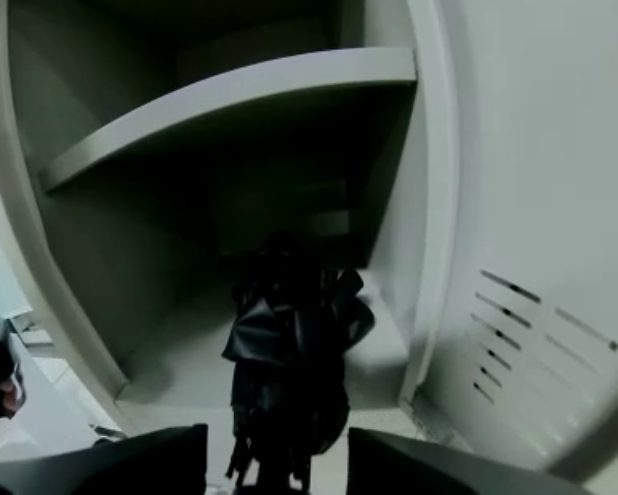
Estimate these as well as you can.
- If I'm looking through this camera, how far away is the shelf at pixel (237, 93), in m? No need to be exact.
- approximately 0.13 meters
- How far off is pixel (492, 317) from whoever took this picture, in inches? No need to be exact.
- approximately 4 inches
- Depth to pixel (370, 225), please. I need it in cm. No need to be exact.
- approximately 32 centimeters
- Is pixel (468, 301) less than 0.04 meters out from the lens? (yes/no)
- no
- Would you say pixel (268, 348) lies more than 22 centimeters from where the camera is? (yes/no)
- no
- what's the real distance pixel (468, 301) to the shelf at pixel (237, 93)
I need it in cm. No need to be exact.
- approximately 16 centimeters
